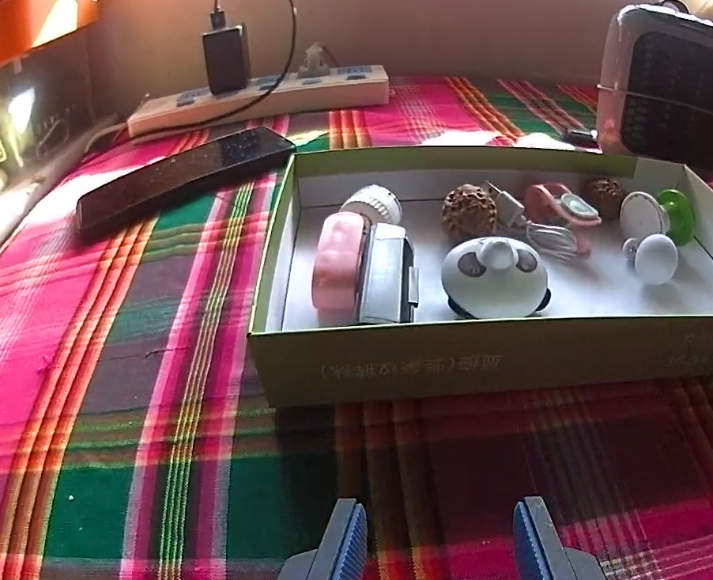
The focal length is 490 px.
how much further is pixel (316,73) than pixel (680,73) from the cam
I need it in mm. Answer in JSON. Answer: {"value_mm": 187}
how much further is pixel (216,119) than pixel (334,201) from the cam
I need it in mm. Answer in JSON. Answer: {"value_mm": 157}
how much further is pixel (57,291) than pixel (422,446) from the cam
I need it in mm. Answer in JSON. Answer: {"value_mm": 97}
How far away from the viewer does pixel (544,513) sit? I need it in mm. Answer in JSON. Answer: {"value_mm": 96}
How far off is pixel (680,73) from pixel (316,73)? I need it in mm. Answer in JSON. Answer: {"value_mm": 325}
